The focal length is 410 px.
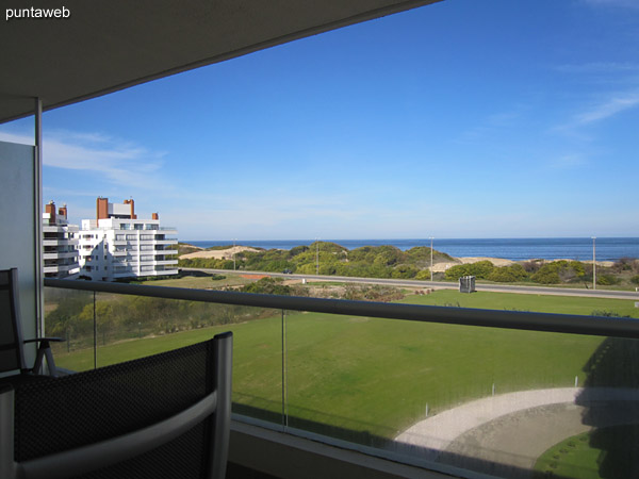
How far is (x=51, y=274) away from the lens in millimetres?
4535

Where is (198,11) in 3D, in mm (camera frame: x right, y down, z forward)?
(-785, -1483, 2688)

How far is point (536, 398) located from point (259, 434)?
5.04 feet

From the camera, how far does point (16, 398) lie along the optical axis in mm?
586

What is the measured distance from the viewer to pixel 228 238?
82.4 feet

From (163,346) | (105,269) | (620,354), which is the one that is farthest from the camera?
(105,269)

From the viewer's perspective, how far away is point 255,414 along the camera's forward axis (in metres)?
2.58

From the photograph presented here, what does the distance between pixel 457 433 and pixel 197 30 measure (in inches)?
119

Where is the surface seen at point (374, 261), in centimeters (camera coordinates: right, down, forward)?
(429, 171, 3238)

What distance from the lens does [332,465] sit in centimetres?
218

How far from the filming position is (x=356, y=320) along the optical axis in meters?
2.24

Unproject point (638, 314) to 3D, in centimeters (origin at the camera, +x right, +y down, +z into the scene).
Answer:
(1228, 289, 1594)

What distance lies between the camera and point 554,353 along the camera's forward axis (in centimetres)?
177

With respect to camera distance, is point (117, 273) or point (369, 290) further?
point (369, 290)

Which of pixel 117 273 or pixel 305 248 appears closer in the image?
pixel 117 273

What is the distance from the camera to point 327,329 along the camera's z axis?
7.69ft

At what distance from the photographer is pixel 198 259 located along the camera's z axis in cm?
2088

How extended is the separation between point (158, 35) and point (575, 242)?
160ft

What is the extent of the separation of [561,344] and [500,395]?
36 cm

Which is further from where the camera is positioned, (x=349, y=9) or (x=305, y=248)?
(x=305, y=248)

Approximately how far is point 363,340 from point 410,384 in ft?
1.08

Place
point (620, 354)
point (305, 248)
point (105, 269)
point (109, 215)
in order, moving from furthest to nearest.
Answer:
point (305, 248) → point (109, 215) → point (105, 269) → point (620, 354)

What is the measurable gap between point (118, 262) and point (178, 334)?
18.8ft
